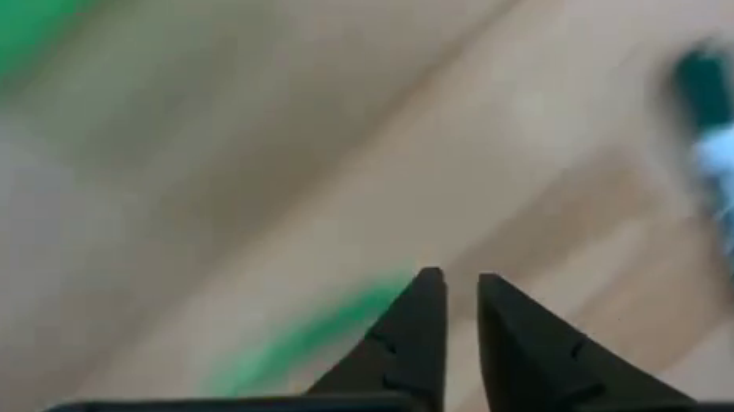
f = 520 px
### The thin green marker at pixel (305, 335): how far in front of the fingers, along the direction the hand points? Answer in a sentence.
In the gripper's forward direction, the gap from the tips to the thin green marker at pixel (305, 335) measures 2.4 in.

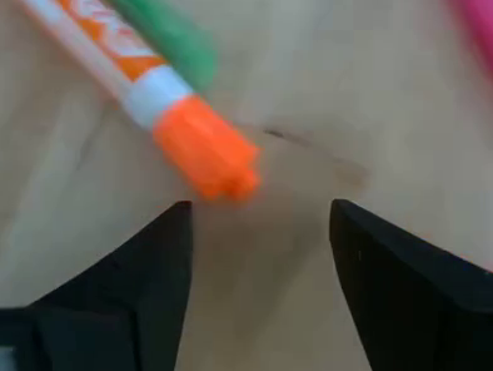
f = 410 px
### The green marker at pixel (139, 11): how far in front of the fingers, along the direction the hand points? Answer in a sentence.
In the gripper's forward direction, the gap from the tips to the green marker at pixel (139, 11) measures 1.3 in.

